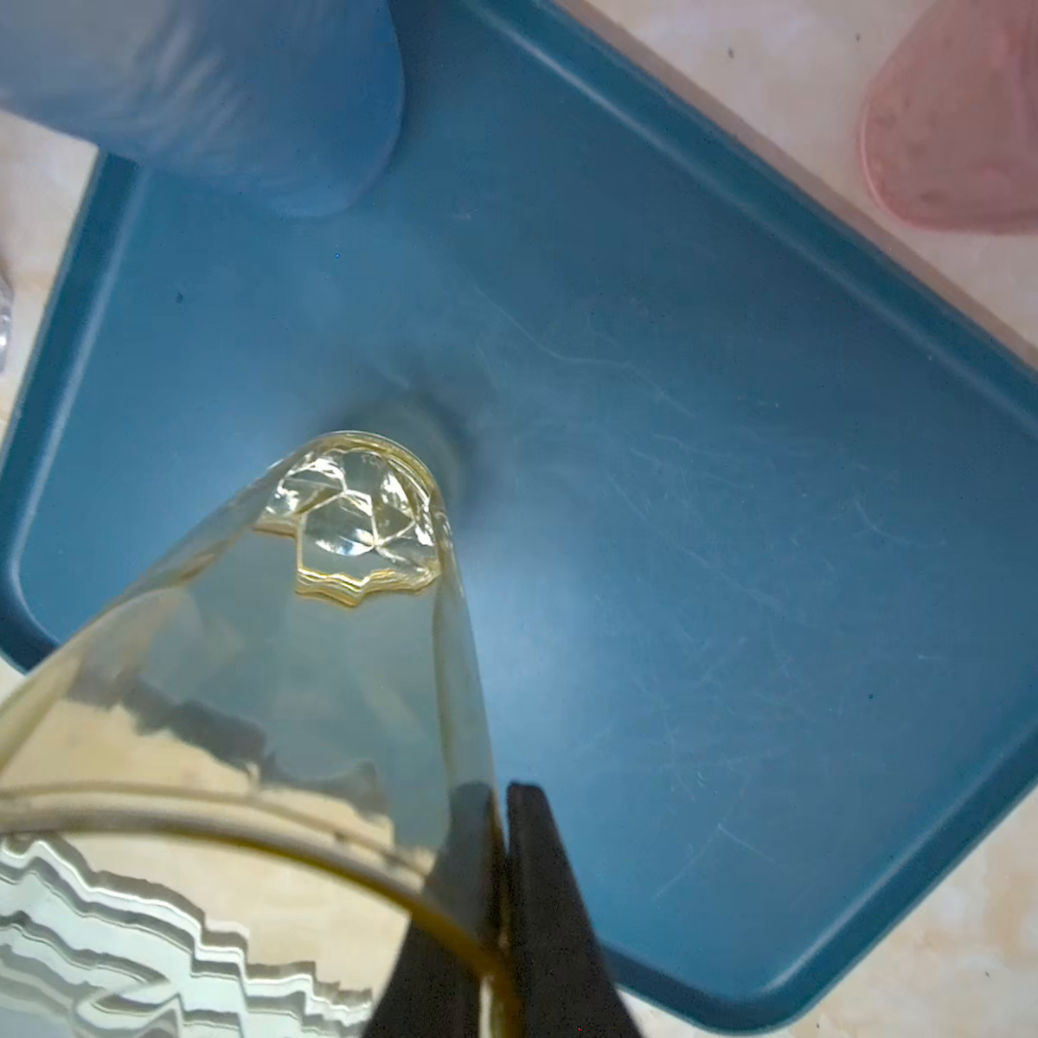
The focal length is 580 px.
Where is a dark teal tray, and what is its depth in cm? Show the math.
Pixel: (827, 571)
Edge pixels: (91, 191), (971, 845)
Size in the image = √((971 - 91)² + (845 - 191)²) = 1096 px
Physical size ≈ 39.3 cm
Depth = focal length · physical size / size in the image = 580 · 39.3 / 1096 = 20.8 cm
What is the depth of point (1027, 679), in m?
0.22
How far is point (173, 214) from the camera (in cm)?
18.7
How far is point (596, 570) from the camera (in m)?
0.21
